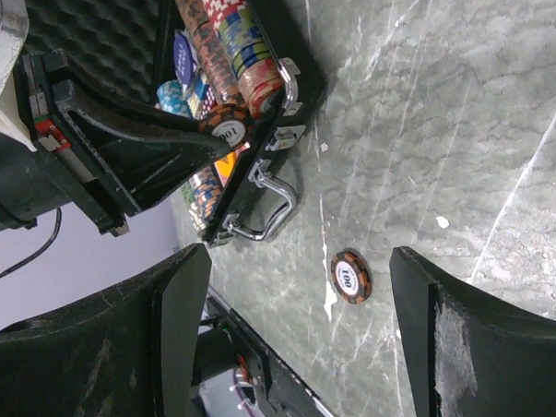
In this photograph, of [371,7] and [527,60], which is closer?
[527,60]

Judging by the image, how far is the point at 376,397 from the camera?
12.09 inches

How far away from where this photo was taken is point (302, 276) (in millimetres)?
370

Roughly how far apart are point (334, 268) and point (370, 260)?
0.04 m

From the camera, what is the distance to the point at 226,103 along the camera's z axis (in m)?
0.32

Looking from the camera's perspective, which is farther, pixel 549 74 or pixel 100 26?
pixel 100 26

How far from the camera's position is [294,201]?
0.34m

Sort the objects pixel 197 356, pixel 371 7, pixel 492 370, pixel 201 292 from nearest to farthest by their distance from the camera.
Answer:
pixel 492 370, pixel 201 292, pixel 371 7, pixel 197 356

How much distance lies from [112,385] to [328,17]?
244mm

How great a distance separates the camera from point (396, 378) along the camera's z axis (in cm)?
28.0

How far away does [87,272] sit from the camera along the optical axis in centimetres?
75.0

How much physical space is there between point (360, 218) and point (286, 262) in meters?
0.14

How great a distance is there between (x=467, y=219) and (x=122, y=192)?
20.7 cm

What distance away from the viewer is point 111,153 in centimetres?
25.0

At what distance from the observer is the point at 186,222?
70.3 centimetres

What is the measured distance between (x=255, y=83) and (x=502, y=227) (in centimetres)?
17.6

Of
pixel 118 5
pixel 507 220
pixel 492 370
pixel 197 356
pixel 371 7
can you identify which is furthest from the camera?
pixel 197 356

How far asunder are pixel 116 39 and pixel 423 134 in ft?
1.25

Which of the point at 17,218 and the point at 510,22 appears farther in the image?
the point at 17,218

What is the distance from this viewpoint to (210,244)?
479mm

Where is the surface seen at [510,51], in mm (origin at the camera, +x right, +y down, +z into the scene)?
(98, -66, 158)

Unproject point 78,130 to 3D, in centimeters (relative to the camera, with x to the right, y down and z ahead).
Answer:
(-10.6, -4.2, 22.3)

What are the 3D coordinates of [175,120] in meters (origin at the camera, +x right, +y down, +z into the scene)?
(-0.070, -0.061, 0.283)
